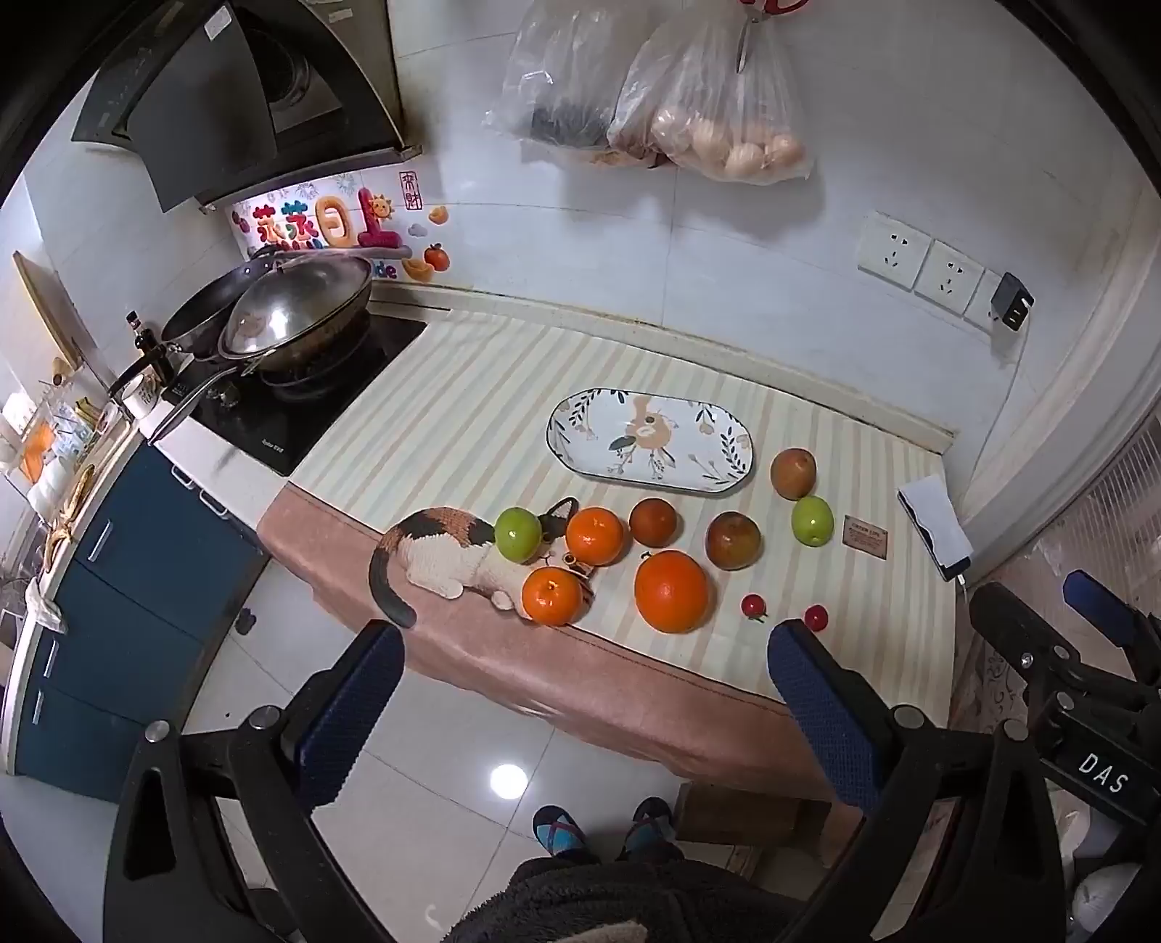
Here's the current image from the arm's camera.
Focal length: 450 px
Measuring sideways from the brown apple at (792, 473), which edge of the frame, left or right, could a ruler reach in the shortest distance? right
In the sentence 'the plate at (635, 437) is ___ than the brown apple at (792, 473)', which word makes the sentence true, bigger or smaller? bigger
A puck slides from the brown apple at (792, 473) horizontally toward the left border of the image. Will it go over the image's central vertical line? yes
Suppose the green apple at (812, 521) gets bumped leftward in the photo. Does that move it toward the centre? yes
